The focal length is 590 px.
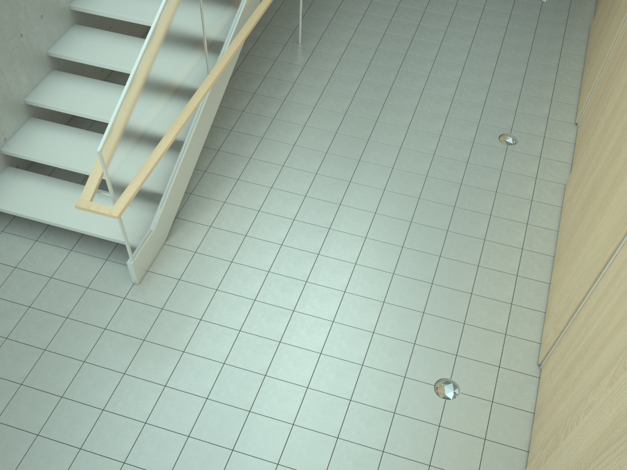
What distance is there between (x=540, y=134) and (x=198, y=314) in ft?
12.9

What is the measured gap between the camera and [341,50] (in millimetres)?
7382

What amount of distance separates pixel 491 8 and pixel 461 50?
1031mm

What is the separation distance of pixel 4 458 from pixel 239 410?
159cm

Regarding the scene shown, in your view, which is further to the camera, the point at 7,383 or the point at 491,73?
the point at 491,73

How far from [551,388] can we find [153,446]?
8.84 feet

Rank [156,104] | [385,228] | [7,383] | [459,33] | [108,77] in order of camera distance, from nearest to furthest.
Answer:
1. [7,383]
2. [156,104]
3. [385,228]
4. [108,77]
5. [459,33]

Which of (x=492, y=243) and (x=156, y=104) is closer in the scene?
(x=156, y=104)

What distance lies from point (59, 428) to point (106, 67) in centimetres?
331

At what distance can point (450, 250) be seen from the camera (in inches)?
204

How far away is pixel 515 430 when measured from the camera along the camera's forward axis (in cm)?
392

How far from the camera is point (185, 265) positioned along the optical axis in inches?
194

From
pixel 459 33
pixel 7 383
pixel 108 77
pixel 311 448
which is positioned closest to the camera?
pixel 311 448

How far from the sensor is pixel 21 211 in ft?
16.6

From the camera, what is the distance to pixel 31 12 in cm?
561

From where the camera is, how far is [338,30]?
767cm

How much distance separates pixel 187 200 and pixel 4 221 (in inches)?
61.0

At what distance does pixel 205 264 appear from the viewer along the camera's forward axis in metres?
4.96

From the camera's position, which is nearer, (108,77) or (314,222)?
(314,222)

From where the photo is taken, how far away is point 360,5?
811 centimetres

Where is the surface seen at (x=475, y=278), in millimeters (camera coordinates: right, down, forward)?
(1328, 352, 4970)

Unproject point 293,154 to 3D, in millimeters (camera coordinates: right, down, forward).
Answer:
(-196, -712, 6037)

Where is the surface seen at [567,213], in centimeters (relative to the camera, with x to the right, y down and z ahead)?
(214, -16, 531)
